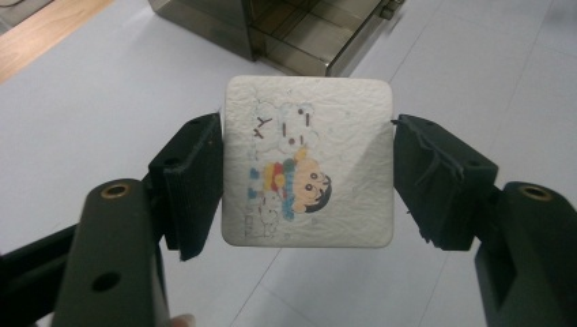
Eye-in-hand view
What's the depth to the tile at (558, 34) in cm? A rough figure will do. Just the number.
27
I need the actual distance from the square cartoon coaster at (306, 198) to the tile at (558, 34), not the on-screen one. Report lengths in cm. A rough figure will do. Just the number.
33
I need the width of the square cartoon coaster. Report lengths in cm. A rough figure will do. Just the number.
6
Tell me the distance from the camera to the square cartoon coaster. Report lengths in cm. A rough figure will do. Just the number.
10
